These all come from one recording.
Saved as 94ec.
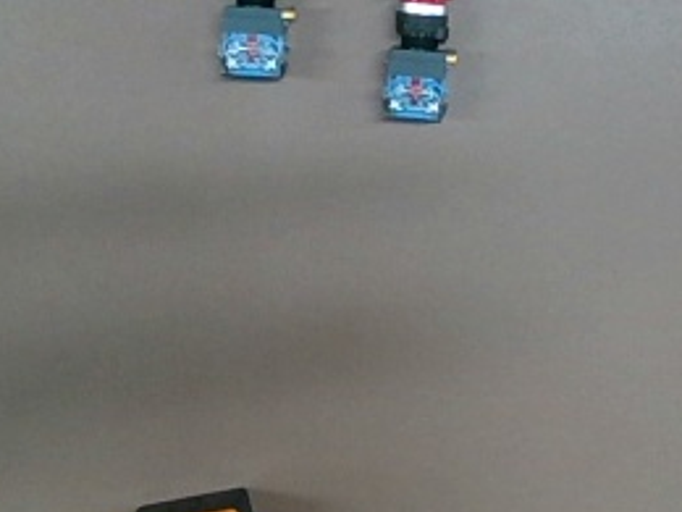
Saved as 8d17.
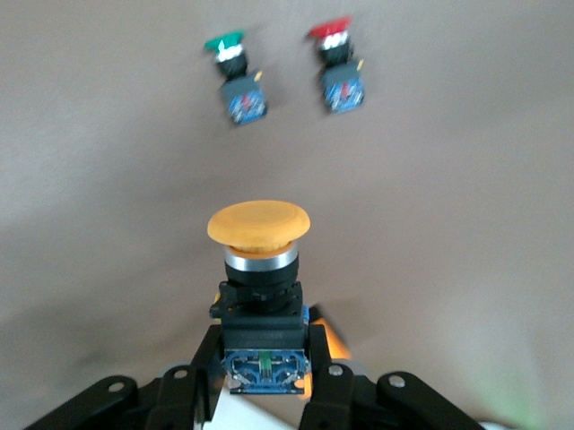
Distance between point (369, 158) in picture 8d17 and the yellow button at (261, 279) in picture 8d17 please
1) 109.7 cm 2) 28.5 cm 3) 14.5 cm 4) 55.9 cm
2
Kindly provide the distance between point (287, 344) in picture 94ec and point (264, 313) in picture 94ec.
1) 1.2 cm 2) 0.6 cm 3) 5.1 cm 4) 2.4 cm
4
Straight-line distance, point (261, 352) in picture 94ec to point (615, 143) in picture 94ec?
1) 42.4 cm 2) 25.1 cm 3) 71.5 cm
2
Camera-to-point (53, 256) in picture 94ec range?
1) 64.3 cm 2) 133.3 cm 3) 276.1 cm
1
